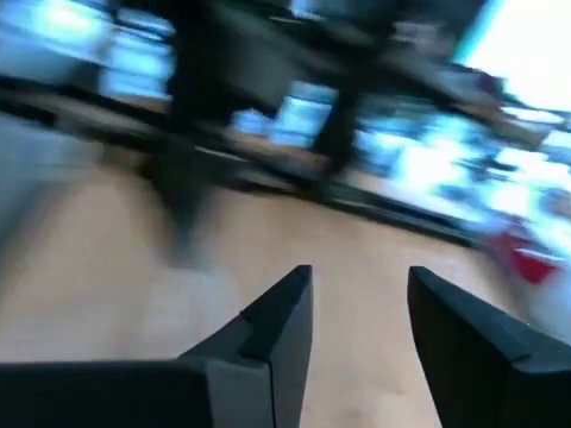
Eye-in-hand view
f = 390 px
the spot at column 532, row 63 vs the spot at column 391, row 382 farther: the spot at column 532, row 63
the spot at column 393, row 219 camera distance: 74.1 cm
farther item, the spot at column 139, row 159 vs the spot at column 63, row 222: the spot at column 63, row 222
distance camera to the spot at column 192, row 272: 46.1 cm
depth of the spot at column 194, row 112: 24.8 cm
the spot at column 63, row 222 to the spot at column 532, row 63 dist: 391.2 cm
